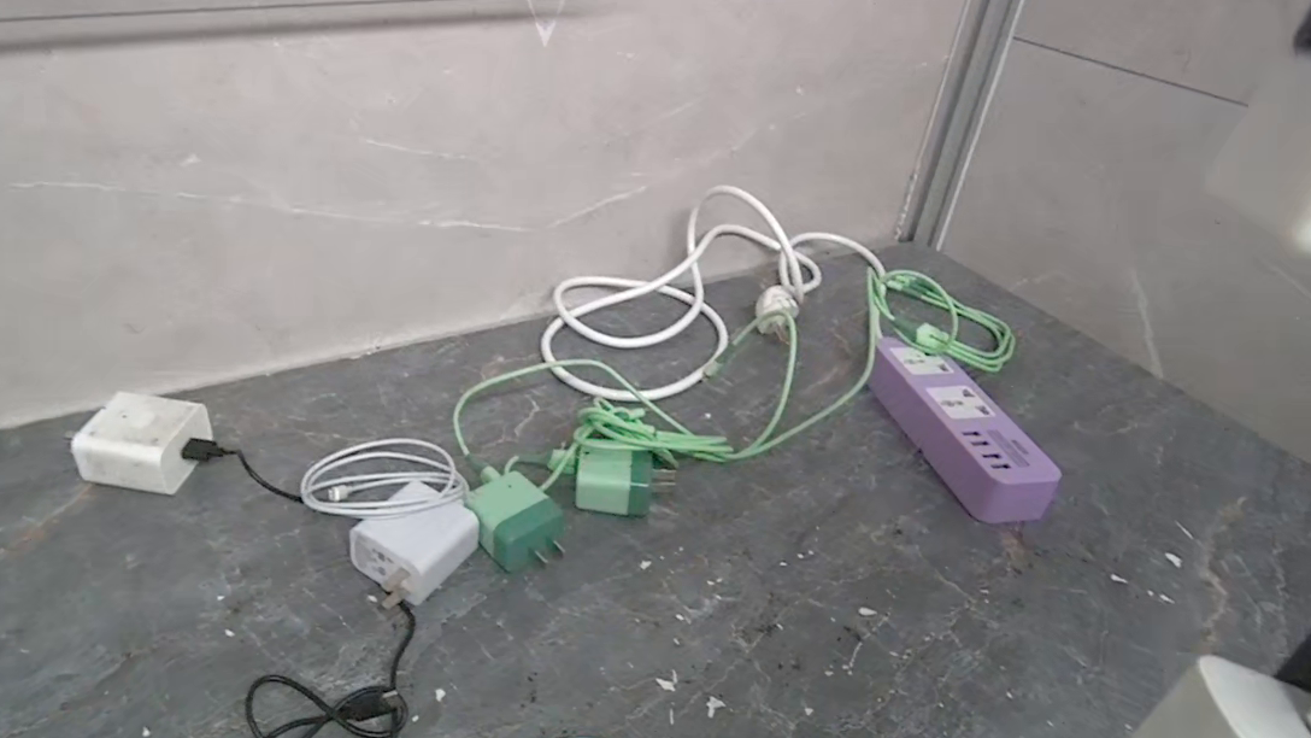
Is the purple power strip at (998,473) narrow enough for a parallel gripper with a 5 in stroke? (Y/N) Y
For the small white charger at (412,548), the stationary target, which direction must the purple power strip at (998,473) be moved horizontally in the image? Left
